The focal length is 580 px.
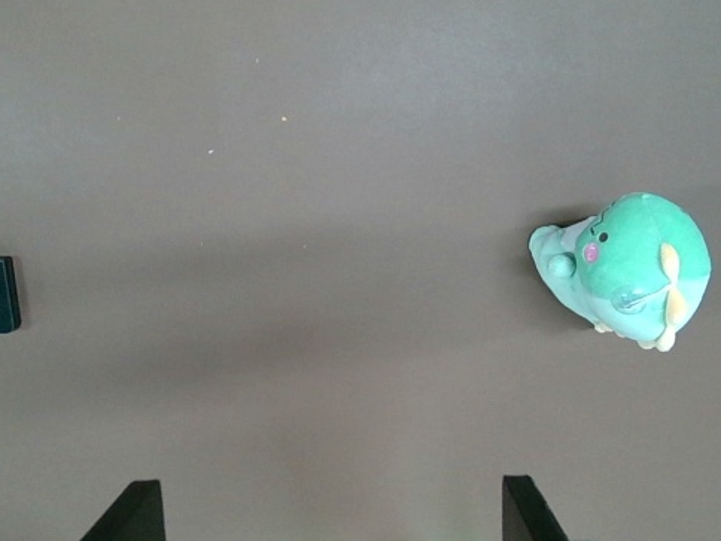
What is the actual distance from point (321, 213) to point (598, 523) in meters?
0.510

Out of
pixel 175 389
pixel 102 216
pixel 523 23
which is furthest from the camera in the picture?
pixel 175 389

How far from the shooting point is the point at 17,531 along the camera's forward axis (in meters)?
0.701

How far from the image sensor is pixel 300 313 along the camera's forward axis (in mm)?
641

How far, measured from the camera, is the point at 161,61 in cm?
58.5

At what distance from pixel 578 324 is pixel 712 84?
0.286 m

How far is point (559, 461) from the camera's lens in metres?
0.681

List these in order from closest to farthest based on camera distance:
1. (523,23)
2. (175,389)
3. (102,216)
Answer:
(523,23), (102,216), (175,389)

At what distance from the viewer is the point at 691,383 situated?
0.659 metres

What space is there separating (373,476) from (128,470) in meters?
0.290

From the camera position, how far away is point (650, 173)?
60.7 centimetres

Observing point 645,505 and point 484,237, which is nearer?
point 484,237

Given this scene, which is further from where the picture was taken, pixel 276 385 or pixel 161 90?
pixel 276 385

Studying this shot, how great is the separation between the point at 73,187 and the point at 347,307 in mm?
317

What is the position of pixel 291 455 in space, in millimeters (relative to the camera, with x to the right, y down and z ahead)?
(-82, 218, 678)

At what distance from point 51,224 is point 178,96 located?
0.195m

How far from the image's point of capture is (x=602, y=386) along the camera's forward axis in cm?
66.0

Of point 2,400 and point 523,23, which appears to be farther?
point 2,400

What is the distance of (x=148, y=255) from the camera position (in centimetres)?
62.7

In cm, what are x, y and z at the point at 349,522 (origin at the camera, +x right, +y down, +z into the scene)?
(-1.4, 30.8, 69.8)

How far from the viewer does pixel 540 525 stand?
4.72 inches

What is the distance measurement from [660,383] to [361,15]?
527mm

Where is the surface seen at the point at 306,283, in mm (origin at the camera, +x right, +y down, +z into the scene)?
(-59, 15, 633)
